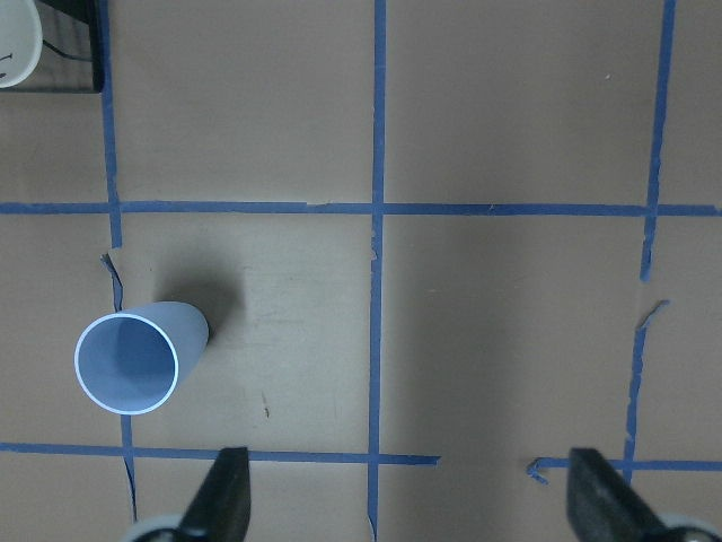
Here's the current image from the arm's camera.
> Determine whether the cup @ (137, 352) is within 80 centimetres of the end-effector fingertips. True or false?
true
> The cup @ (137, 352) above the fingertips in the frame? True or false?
true
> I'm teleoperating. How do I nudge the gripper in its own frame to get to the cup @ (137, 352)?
21.5 centimetres to the left, then 4.7 centimetres down, then 29.7 centimetres forward
